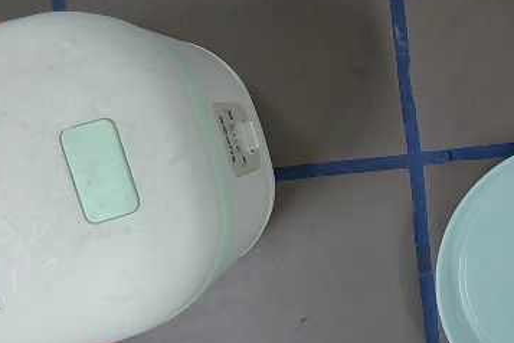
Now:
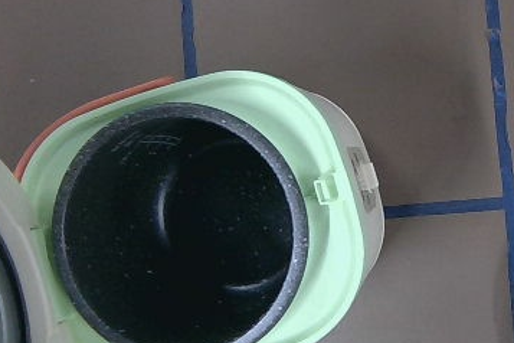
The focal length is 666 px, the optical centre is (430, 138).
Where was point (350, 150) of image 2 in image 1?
[220, 106]
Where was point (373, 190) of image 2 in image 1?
[255, 151]
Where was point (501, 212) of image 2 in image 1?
[406, 171]
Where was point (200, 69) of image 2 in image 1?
hidden
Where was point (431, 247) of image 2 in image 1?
[331, 209]
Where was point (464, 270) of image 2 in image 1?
[367, 233]
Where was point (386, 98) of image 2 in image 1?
[278, 50]
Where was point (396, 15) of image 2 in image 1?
out of view
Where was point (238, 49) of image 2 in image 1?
out of view
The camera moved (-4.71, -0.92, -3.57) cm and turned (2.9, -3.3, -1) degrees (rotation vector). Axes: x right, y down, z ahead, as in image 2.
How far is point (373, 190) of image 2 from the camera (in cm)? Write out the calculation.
Same point in image 1: (255, 151)
Lens distortion: small
Without the rotation = (255, 151) rotated by (-2.9, 3.3, 1) degrees = (295, 182)
Shift in x = 295 - 373 = -78 px
Pixels from centre = 295 - 430 = -135 px
Depth = (focal length × move right - pixels from centre × move ahead) / shift = (666 × (-4.71) - (-135) × (-3.57)) / (-78) = (-3136.86 - 481.95) / (-78) = -3618.81 / (-78) = 46.4 cm
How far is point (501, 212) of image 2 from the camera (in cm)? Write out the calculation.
Same point in image 1: (406, 171)
Lens distortion: small
Without the rotation = (406, 171) rotated by (-2.9, 3.3, 1) degrees = (443, 205)
Shift in x = 443 - 501 = -58 px
Pixels from centre = 443 - 430 = 13 px
Depth = (focal length × move right - pixels from centre × move ahead) / shift = (666 × (-4.71) - 13 × (-3.57)) / (-58) = (-3136.86 - (-46.41)) / (-58) = -3090.45 / (-58) = 53.3 cm
